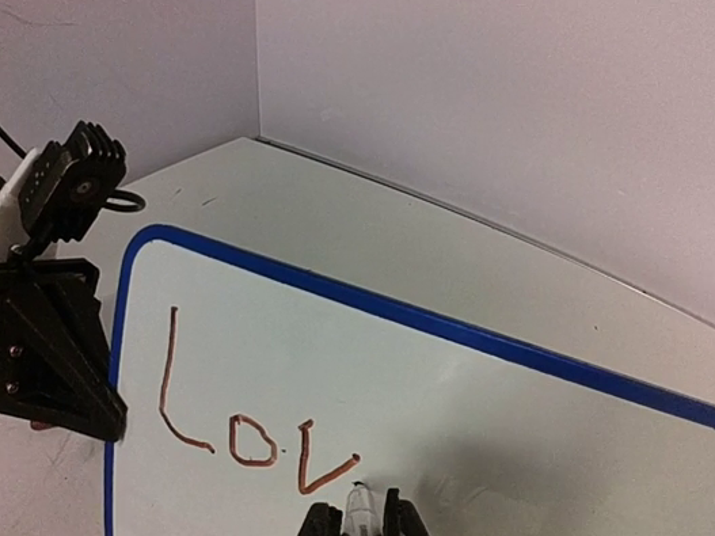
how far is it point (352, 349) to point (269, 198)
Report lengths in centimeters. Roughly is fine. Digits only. 50
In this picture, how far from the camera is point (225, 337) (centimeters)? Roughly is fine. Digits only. 15
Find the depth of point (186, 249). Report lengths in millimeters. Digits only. 156
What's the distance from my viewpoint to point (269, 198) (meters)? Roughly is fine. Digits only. 0.61
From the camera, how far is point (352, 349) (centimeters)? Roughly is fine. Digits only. 13
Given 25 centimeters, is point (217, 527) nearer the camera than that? yes
